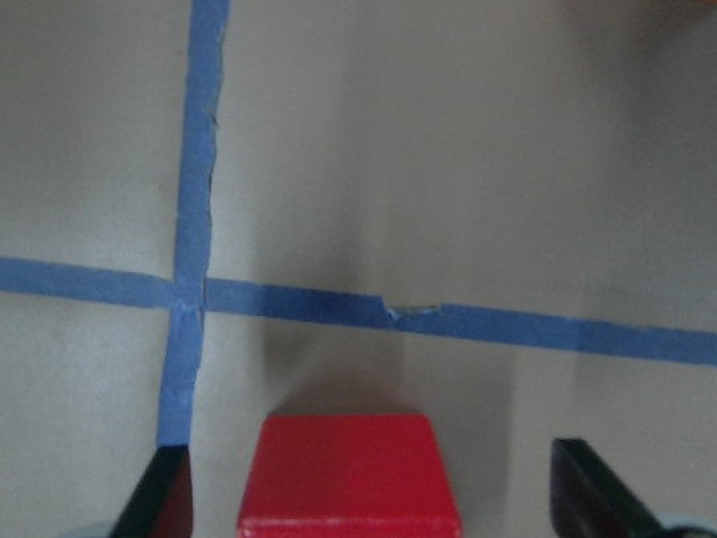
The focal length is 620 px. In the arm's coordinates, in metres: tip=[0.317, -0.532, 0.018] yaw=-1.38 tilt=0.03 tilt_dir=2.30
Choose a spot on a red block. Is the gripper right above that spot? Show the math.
Red block: pixel (349, 484)
Where the gripper would land: (366, 457)
Offset right in the picture ≈ -0.004 m
Offset up in the picture ≈ 0.000 m
Picture right, in the arm's axes = (cos(yaw), sin(yaw)) = (cos(-1.38), sin(-1.38)) = (0.190, -0.982)
Picture up, in the arm's axes = (-sin(yaw), cos(yaw)) = (0.982, 0.190)
Move = offset right × picture right + offset up × picture up = -0.004 × (0.190, -0.982) + 0.000 × (0.982, 0.190) = (-0.001, 0.004) m
Goal = tip + move = (0.317, -0.532) + (-0.001, 0.004) = (0.316, -0.528) m
Distance to move = √((-0.001)² + 0.004²) = 0.004 m
Lined up (within 0.02 m)? 0.004 < 0.02, so yes
